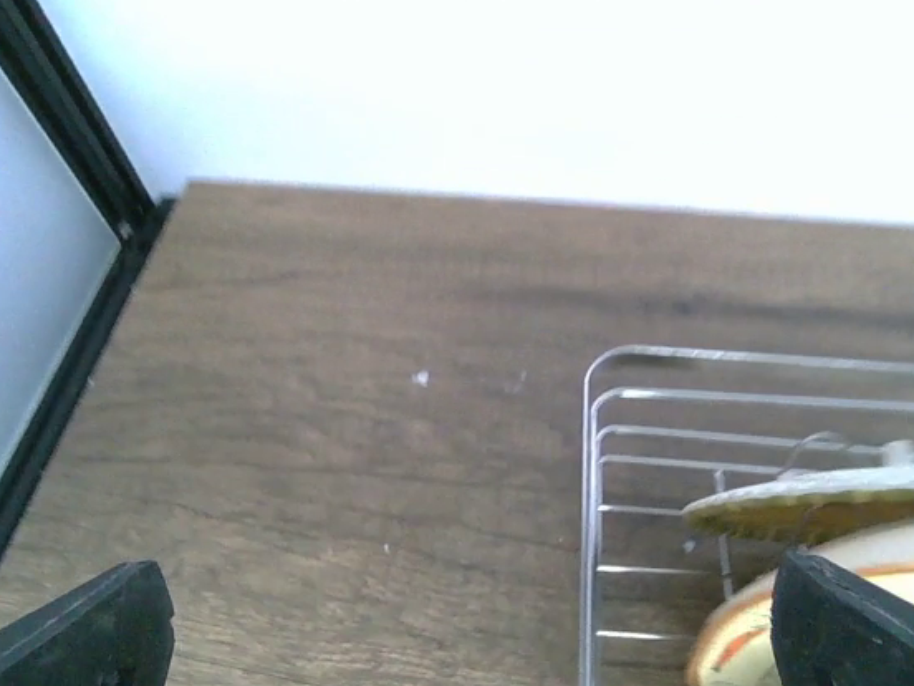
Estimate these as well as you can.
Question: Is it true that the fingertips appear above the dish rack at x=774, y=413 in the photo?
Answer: No.

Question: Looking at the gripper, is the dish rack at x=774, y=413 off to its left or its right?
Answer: right

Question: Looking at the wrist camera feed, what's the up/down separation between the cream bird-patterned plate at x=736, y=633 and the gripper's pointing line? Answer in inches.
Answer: A correction of 3.7 in down.

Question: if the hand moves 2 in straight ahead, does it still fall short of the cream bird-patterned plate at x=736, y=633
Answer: Yes.

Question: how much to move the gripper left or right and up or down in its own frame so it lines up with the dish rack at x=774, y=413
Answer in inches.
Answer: The gripper should go 7.2 in right and 4.7 in down.

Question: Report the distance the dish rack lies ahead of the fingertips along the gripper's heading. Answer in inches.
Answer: Around 10.5 in forward.

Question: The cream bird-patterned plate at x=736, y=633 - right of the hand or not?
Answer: Yes.

